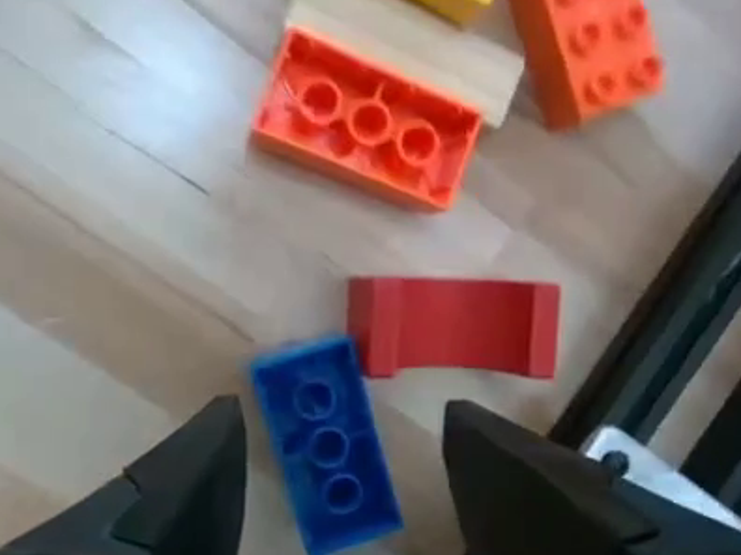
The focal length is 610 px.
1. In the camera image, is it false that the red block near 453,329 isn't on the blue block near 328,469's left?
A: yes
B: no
B
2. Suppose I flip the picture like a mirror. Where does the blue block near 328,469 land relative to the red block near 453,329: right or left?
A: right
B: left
A
